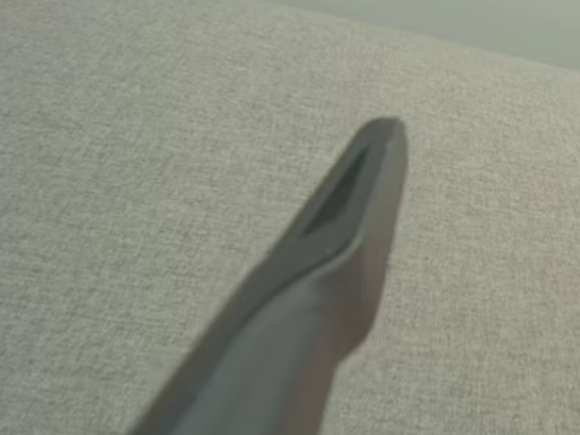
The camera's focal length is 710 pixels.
what is distance of the surface at x=39, y=131 to the camera
Give it in centimeters. Round it. Leave out the unit.
30
i need the depth for the surface at x=458, y=167
Give it in centimeters. Round it. Leave out the unit.
30
Find the depth of the surface at x=466, y=364. Give it in centimeters. Round it. Leave out the unit.
23
Depth order question: does the surface at x=205, y=419 come after the surface at x=210, y=273 going away from the camera?
no
